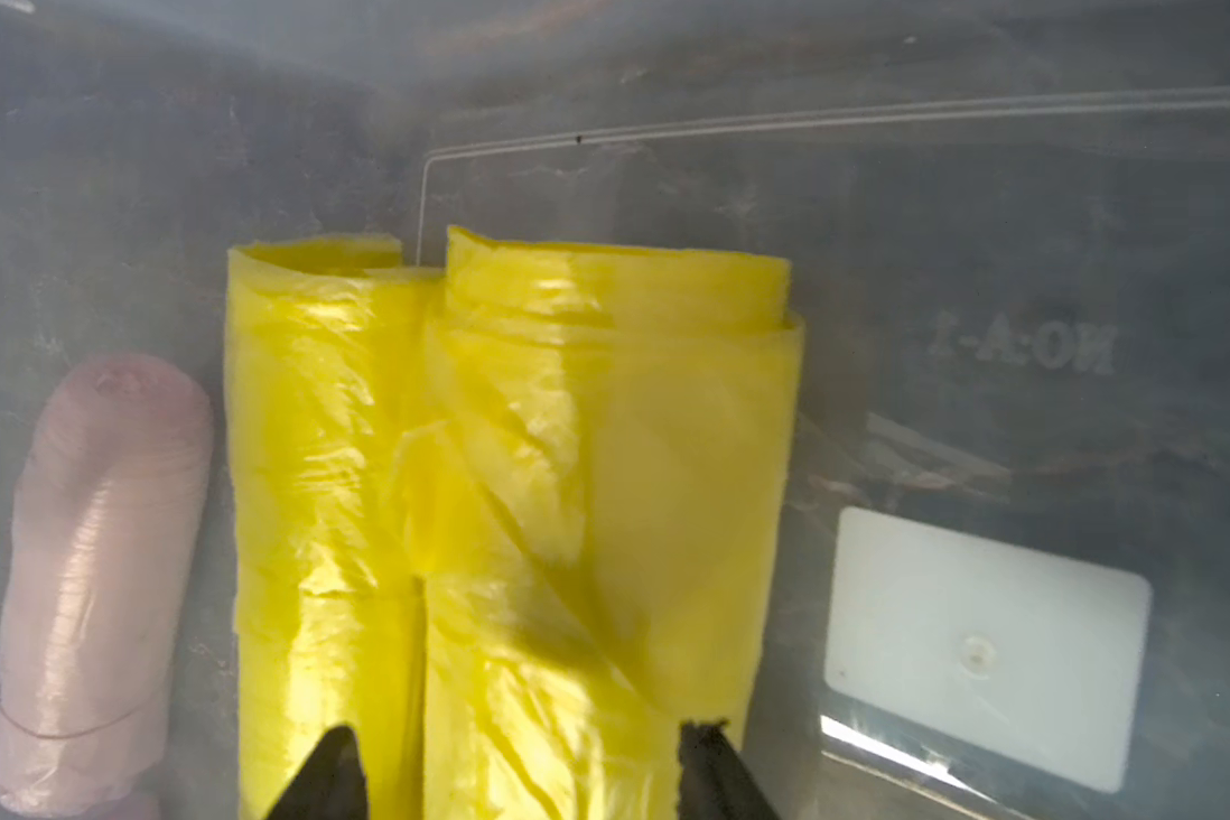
Query: If my eyes are on the pink roll at pixel [115, 474] and I'm where the camera is, should I glance right or left to spot the yellow roll at pixel [600, 460]?
Result: right
Query: Suppose the yellow roll at pixel [600, 460] stays put and the pink roll at pixel [115, 474] gets nudged away from it. Seen from the camera, does the pink roll at pixel [115, 474] slide right or left?
Result: left
